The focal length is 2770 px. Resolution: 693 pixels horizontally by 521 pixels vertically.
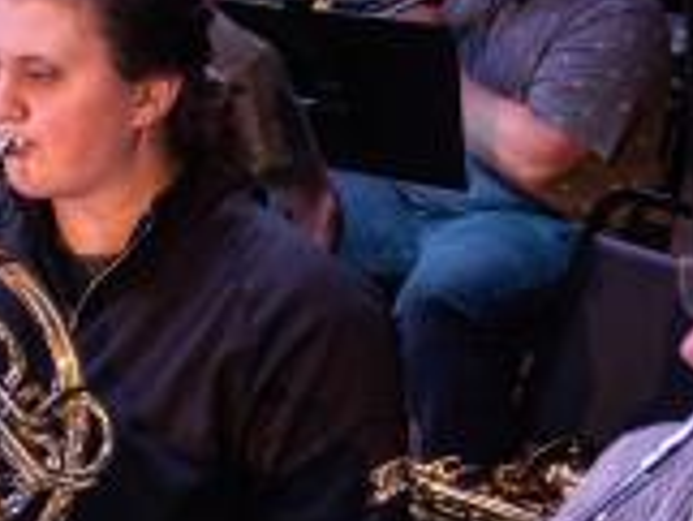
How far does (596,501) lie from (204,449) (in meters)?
0.52

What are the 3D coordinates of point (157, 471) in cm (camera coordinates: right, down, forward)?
(-19, 21, 280)

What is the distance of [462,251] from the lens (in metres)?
5.30

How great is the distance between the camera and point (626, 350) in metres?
4.00

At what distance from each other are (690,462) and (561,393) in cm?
173

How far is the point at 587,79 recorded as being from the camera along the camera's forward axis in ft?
17.4

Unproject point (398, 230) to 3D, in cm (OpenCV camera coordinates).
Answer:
(10, -6, 550)

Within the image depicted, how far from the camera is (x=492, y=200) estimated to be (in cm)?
541

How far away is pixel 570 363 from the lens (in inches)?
163

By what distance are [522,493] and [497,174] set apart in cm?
158

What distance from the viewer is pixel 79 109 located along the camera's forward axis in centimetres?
288

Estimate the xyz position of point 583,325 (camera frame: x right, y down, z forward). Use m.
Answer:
(0.34, 0.09, 4.11)

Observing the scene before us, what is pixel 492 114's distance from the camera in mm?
5378

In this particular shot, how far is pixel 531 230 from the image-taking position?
5299 millimetres

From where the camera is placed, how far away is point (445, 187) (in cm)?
483

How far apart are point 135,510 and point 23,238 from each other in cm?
37
